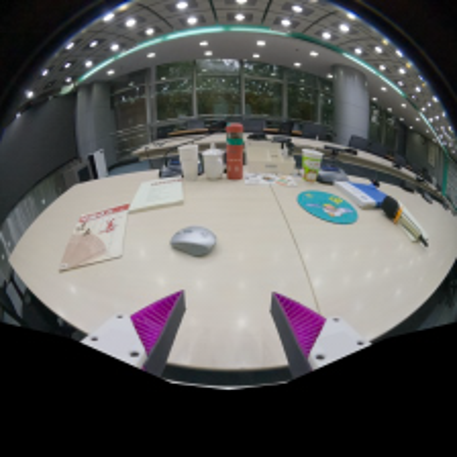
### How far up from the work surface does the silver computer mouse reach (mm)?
It's 33 mm tall.

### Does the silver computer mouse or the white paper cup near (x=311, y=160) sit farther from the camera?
The white paper cup sits farther back.

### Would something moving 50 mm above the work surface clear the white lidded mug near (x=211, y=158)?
No

